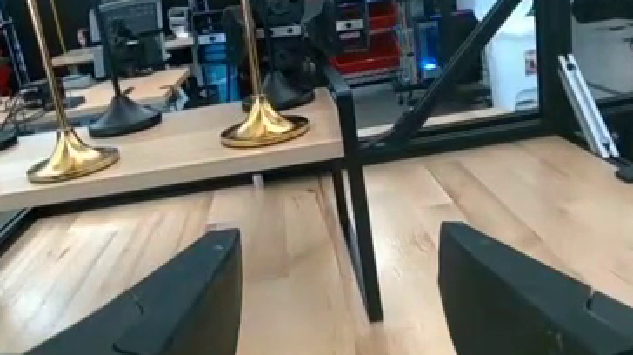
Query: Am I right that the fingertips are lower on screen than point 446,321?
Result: No.
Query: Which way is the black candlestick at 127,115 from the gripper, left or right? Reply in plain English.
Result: Relative to the gripper, the black candlestick at 127,115 is on the left.
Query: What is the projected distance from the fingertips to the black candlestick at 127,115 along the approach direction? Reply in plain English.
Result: The axial distance from the jaws to the black candlestick at 127,115 is 15.7 in.
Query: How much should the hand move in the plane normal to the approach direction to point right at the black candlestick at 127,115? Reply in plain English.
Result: In the gripper frame, pointing the fingers straight at the black candlestick at 127,115 calls for a shift of 6.4 in left and 3.5 in down.
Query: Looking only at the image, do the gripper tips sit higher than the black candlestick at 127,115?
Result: No.
